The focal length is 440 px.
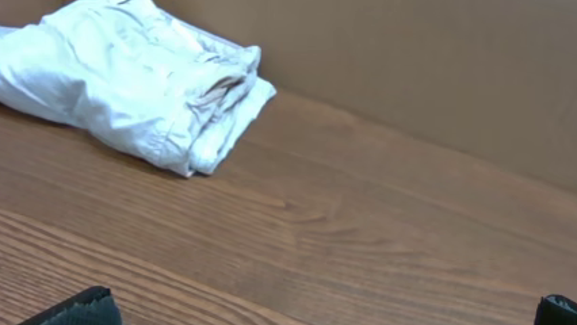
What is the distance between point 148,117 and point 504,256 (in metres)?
0.362

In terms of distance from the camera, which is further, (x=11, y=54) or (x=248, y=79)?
(x=248, y=79)

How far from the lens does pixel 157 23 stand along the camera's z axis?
0.585 metres

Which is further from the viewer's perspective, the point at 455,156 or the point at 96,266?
the point at 455,156

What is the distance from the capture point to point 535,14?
502 millimetres

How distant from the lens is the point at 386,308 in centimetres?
33.0

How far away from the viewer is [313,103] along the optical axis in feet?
2.038

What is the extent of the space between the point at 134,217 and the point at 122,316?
3.68 inches

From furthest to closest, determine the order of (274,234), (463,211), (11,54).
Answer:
(463,211)
(11,54)
(274,234)

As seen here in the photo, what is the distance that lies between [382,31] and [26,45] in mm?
398

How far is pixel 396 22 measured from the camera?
21.96 inches

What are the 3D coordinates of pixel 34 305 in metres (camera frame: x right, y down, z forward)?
(-0.150, 0.085, 0.274)

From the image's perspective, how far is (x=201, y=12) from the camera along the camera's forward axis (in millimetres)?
642

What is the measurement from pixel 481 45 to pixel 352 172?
24.1cm

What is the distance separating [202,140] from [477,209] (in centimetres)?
31.0

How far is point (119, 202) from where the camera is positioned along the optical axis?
36.5 centimetres

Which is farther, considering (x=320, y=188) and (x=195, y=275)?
(x=320, y=188)

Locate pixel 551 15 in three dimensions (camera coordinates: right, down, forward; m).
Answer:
(0.317, -0.177, 0.497)

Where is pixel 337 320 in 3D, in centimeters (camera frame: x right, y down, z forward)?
(3.5, 11.2, 31.0)

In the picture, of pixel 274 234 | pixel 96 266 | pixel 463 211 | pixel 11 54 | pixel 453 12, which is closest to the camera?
pixel 96 266

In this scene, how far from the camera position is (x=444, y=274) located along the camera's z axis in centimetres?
37.8

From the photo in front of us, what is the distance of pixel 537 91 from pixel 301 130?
30.9 centimetres

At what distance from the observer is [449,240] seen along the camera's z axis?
0.420 meters
